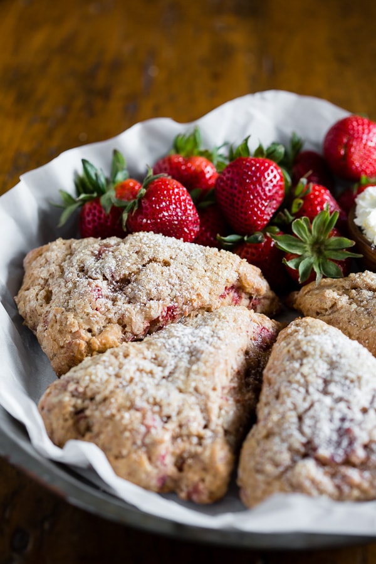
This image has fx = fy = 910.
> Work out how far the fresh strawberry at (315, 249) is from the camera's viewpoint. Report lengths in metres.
Approximately 0.425 m.
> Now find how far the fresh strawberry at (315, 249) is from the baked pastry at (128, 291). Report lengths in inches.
Straight line: 3.7 in.
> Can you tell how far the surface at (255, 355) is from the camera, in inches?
Approximately 14.9 in.
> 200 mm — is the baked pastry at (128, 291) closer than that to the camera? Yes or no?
no
